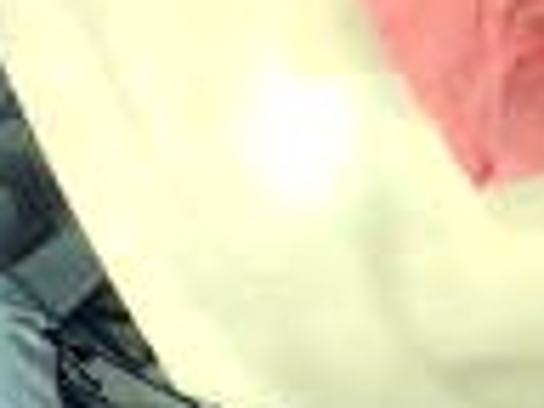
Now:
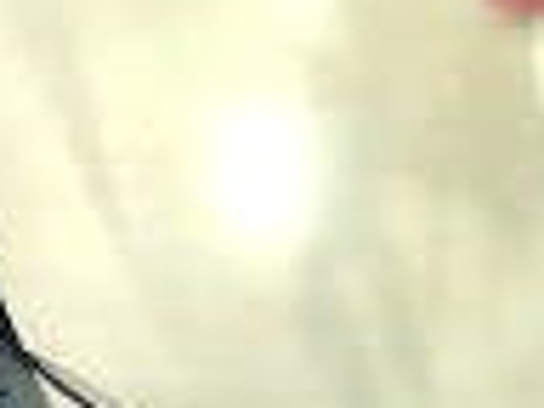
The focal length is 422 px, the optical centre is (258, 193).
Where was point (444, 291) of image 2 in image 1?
[535, 349]
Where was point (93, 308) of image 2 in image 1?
[254, 371]
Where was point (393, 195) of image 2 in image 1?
[502, 295]
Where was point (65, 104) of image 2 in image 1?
[223, 236]
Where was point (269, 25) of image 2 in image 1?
[409, 185]
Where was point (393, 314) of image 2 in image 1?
[497, 365]
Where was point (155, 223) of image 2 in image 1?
[312, 317]
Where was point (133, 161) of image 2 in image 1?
[291, 277]
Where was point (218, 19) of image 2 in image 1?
[364, 179]
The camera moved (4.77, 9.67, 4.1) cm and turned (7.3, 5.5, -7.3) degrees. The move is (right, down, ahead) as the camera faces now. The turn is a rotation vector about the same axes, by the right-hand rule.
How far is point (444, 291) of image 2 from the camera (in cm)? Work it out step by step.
Same point in image 1: (535, 349)
Lens distortion: too large to triangulate
Estimated depth: about 17.4 cm
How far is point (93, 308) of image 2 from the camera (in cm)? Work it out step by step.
Same point in image 1: (254, 371)
Lens distortion: too large to triangulate
Estimated depth: about 23.5 cm
